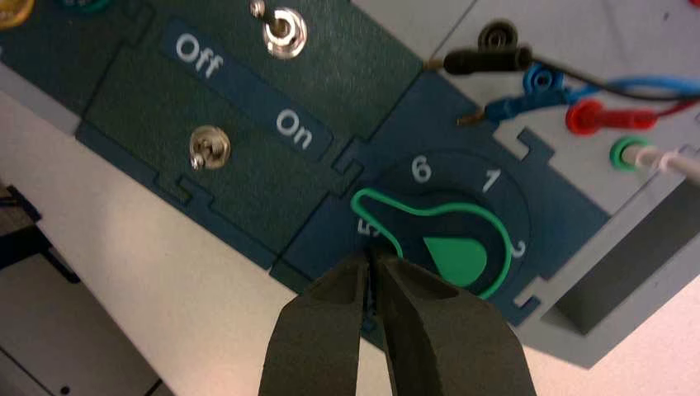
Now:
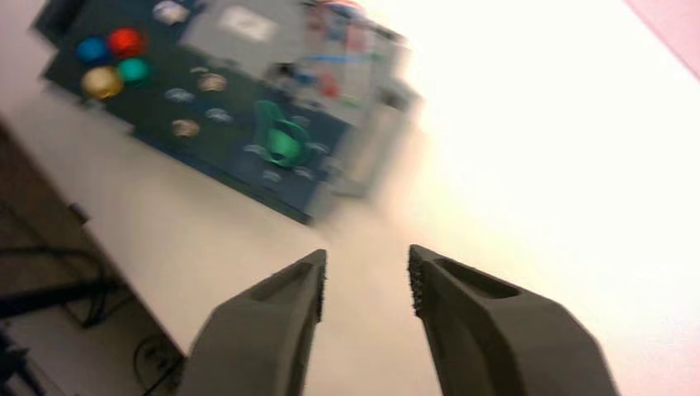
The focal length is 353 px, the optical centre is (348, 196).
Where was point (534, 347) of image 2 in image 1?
on the gripper
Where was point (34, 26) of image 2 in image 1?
out of view
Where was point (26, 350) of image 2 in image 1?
out of view
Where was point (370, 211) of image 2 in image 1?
hidden
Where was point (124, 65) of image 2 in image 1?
out of view
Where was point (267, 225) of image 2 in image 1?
hidden
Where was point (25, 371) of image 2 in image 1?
out of view
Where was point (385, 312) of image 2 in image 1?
out of view
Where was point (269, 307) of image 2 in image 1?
on the gripper
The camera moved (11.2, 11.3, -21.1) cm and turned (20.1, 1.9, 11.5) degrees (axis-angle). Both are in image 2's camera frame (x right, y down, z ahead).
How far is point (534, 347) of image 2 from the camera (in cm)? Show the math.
In image 1: it moves with the camera, so can't triangulate
Depth ≈ 7.1 cm
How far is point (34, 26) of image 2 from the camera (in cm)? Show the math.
In image 1: out of view, so can't triangulate
Depth ≈ 37.7 cm
